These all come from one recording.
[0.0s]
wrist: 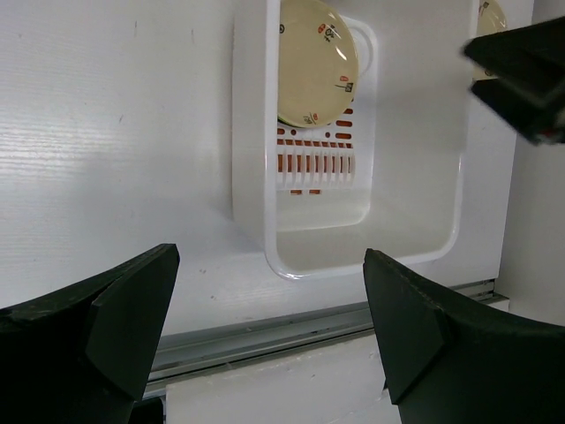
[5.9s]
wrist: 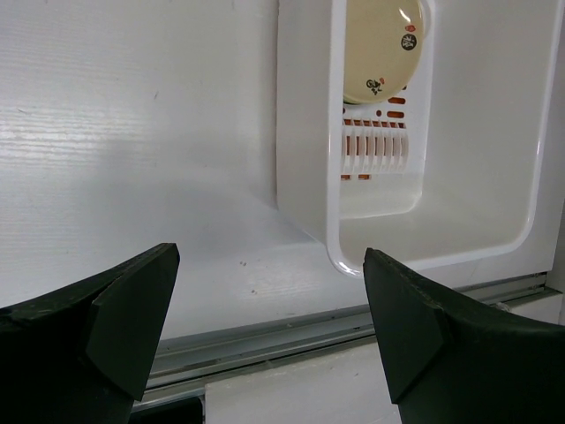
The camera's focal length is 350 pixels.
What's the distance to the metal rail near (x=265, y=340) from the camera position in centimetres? 47.3 cm
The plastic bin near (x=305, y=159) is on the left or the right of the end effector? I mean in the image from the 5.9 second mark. Right
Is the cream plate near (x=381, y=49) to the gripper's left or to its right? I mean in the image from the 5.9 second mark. Right
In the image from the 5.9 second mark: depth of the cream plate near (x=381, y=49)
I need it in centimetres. 39.0 cm
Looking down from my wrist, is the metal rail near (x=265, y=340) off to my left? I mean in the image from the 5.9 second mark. Yes
